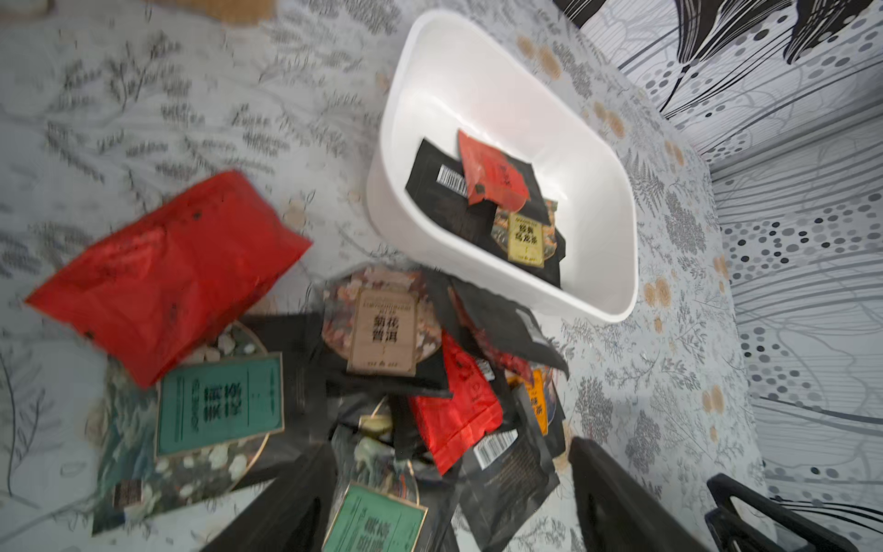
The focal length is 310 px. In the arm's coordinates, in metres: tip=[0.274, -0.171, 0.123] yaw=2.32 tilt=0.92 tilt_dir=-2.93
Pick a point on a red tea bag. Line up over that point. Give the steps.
Red tea bag: pixel (162, 272)
Where the gripper would land: (345, 417)
Error right in the image ≈ -0.090 m
Error up in the image ≈ 0.063 m
Image right, in the arm's axes = (cos(yaw), sin(yaw)) = (cos(2.32), sin(2.32)) = (-0.681, 0.732)
Image up, in the arm's axes = (-sin(yaw), cos(yaw)) = (-0.732, -0.681)
Move = error right * image right + error up * image up = -0.090 * (-0.681, 0.732) + 0.063 * (-0.732, -0.681) = (0.015, -0.109) m
New position = tip + move = (0.274, -0.171) + (0.015, -0.109) = (0.289, -0.280) m
Distance to move = sqrt(0.015^2 + (-0.109)^2) = 0.110 m
Lined up to begin with (within 0.02 m)? 0.110 >= 0.02, so no
